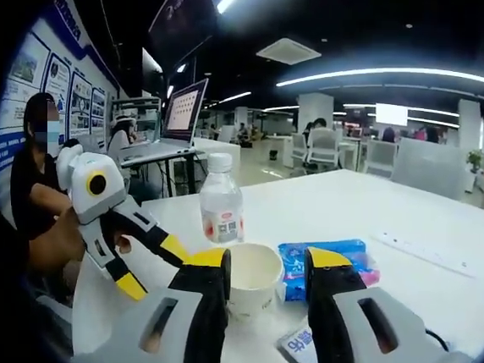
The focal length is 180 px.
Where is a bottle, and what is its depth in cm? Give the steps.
Location: (221, 200)
Edge pixels: (199, 198), (242, 197)
Size in pixels = sqrt((242 - 199)**2 + (198 - 197)**2) = 43 px
True size ~ 5.6 cm
Distance = focal length * true size / size in pixels = 180 * 5.6 / 43 = 23.4 cm
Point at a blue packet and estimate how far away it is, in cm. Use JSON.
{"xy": [294, 267], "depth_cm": 19.8}
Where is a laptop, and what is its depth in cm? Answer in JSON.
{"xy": [178, 121], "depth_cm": 61.7}
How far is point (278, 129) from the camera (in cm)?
512.7
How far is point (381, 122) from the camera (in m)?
2.508
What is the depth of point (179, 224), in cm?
36.4
